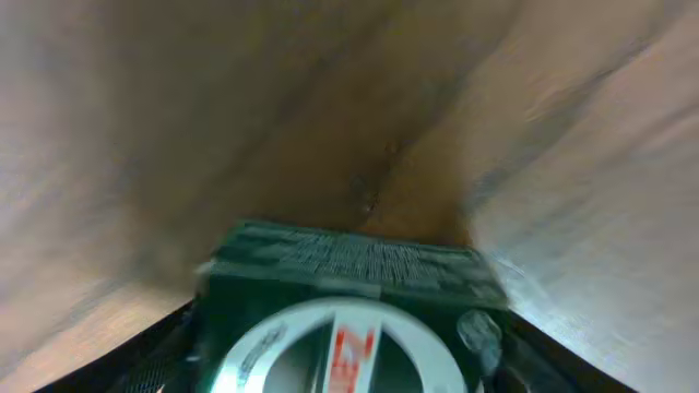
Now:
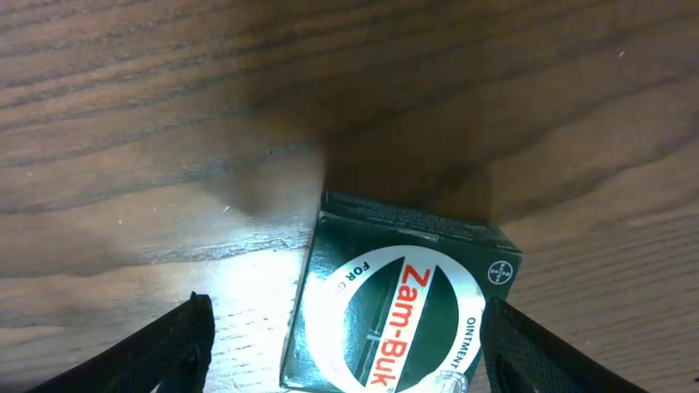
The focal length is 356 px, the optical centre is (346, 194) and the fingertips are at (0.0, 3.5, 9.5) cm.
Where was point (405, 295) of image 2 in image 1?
[341, 373]
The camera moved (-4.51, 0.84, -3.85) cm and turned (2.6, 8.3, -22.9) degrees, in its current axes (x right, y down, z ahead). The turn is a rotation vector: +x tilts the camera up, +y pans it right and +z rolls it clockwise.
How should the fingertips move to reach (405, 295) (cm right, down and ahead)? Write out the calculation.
In image 1: (341, 373)
Lens distortion: small
Corrected for the turn = (341, 373) rotated by (-2.6, -8.3, 22.9) degrees = (213, 371)
Disparity in x = 213 - 405 = -192 px
Pixels from centre = 213 - 346 = -133 px
Depth = (focal length * move right - pixels from centre * move ahead) / disparity = (356 * (-4.51) - (-133) * (-3.85)) / (-192) = (-1605.56 - 512.05) / (-192) = -2117.61 / (-192) = 11.0 cm
Right of the camera = (x - centre x) * depth / focal length = (405 - 346) * 11.0 / 356 = 1.8 cm
Down from the camera = (y - centre y) * depth / focal length = (295 - 194) * 11.0 / 356 = 3.1 cm
From the fingertips = (right, down, depth) - fingertips = (1.8, 3.1, 11.0) - (0.0, 3.5, 9.5) = (1.8, -0.4, 1.5) cm
Between the fingers? no
